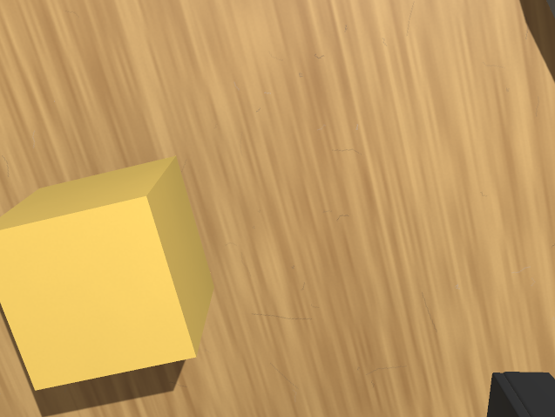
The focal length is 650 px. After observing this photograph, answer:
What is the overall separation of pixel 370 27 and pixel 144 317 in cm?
11.2

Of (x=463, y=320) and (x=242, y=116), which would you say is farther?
(x=463, y=320)

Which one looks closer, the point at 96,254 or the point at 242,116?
the point at 96,254

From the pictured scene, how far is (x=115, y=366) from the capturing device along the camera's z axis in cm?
18.5

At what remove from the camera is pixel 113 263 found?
6.92 inches

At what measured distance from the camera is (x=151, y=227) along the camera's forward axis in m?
0.173

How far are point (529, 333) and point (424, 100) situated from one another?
3.67 inches

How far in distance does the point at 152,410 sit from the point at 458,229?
131mm

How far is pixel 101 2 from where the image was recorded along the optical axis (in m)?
0.203

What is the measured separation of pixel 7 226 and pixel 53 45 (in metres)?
0.065

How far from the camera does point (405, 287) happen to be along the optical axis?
23.0cm

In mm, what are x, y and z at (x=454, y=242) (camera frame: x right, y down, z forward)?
(61, 12, 225)

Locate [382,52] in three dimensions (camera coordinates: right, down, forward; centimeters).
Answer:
(3.3, -4.9, 20.6)

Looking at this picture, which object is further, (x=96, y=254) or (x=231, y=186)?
(x=231, y=186)

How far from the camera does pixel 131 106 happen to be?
212 mm

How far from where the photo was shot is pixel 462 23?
20.3 centimetres

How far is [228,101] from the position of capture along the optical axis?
8.32 inches
